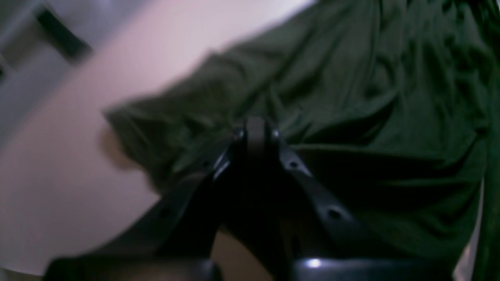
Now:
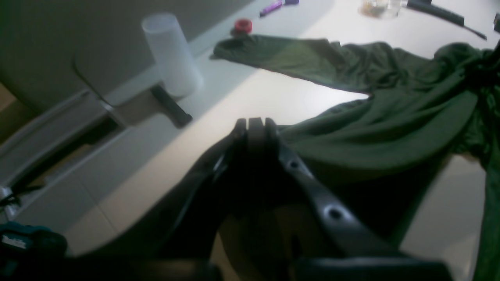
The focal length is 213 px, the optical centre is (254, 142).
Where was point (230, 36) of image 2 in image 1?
out of view
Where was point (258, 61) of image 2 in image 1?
out of view
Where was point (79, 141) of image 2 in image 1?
out of view
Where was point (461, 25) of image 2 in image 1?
out of view
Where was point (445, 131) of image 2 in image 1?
[434, 41]
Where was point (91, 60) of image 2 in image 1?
out of view
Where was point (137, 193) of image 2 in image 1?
[10, 160]
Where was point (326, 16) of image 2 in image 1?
out of view
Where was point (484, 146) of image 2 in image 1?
[483, 57]
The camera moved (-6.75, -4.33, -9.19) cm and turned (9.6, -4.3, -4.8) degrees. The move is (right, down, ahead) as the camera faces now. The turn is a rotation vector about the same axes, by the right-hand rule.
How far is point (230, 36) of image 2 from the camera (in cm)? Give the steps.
Match in image 1: out of view, so can't triangulate
Depth ≈ 53.7 cm
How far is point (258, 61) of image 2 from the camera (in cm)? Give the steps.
Match in image 1: out of view, so can't triangulate
Depth ≈ 47.8 cm
